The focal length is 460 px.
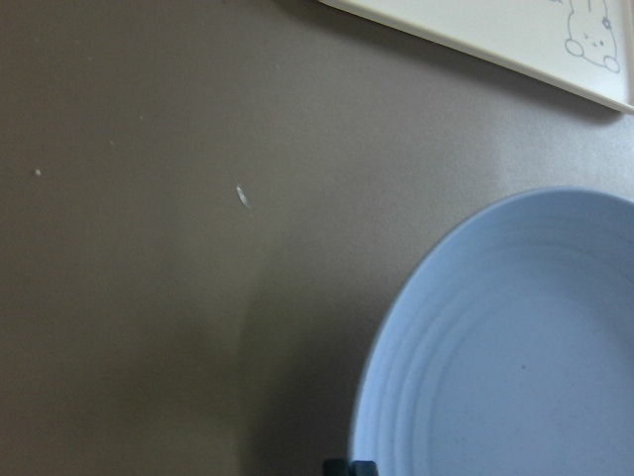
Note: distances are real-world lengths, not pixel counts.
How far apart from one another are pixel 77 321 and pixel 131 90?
0.305 ft

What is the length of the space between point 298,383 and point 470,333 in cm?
7.4

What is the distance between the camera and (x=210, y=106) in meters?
0.198

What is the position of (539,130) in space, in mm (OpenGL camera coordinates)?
(132, 66, -274)

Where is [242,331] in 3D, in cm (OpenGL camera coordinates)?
(-3.1, -3.7, -18.8)

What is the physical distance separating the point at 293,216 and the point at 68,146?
0.092 metres

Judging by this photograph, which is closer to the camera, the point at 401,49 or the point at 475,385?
the point at 475,385

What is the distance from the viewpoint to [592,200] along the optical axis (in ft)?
0.644

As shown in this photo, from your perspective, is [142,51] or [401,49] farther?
[401,49]

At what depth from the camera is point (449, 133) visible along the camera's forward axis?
0.246 meters

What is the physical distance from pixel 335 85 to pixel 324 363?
0.429 feet

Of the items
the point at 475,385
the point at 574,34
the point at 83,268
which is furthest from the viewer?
the point at 574,34

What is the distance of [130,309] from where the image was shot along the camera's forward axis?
173 mm

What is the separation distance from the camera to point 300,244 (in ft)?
0.671

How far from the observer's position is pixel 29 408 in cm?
15.5

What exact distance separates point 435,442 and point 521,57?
225 mm

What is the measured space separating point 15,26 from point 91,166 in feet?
0.199

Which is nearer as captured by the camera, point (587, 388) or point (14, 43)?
point (14, 43)

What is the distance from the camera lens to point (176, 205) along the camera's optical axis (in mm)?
186

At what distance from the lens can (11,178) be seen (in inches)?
6.48

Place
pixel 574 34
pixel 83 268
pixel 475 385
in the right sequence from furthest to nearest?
pixel 574 34 > pixel 475 385 > pixel 83 268

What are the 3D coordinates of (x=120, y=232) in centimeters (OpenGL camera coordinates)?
(-7.5, 0.3, -17.6)

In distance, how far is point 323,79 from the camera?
222 mm
